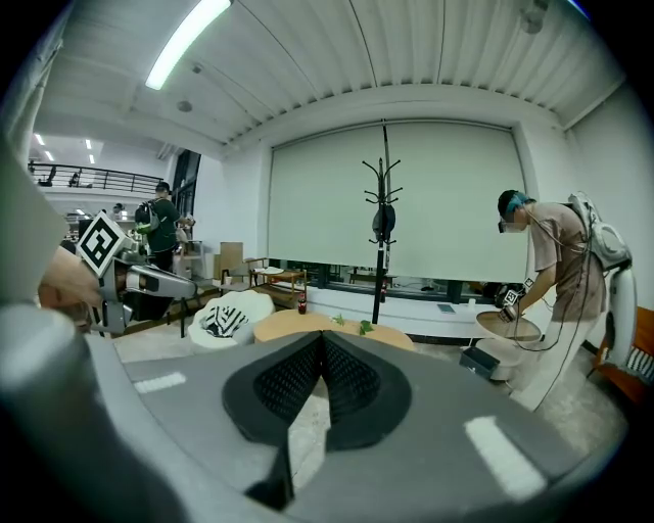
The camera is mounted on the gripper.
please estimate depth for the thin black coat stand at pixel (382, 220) Approximately 1157 mm.
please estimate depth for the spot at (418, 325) Approximately 1354 mm.
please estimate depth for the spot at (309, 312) Approximately 1203 mm.
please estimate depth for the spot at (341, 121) Approximately 1611 mm.
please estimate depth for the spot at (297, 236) Approximately 2070 mm.
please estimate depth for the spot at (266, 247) Approximately 2271 mm.
